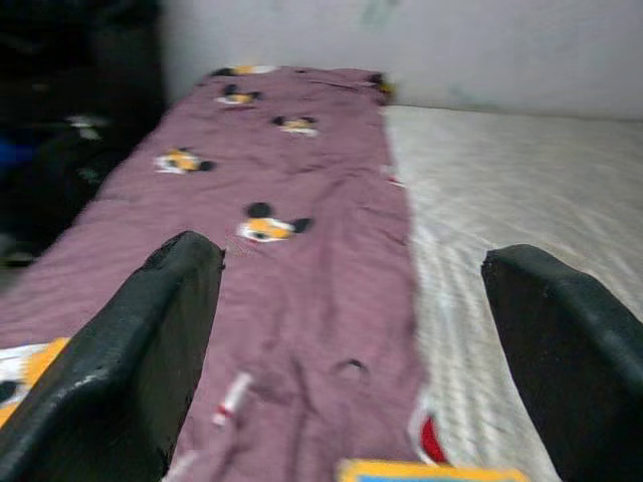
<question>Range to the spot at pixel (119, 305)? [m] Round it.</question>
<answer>Its depth is about 0.07m.</answer>
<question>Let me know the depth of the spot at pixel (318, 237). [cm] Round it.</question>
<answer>72cm or so.</answer>
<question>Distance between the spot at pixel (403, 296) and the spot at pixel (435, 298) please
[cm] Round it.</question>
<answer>Somewhere around 8cm.</answer>
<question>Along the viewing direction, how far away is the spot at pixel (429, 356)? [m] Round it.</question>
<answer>The spot at pixel (429, 356) sits about 0.55m away.</answer>
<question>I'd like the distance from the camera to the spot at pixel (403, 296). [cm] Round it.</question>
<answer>The depth is 59cm.</answer>
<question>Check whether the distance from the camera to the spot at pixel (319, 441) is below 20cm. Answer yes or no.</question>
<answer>no</answer>
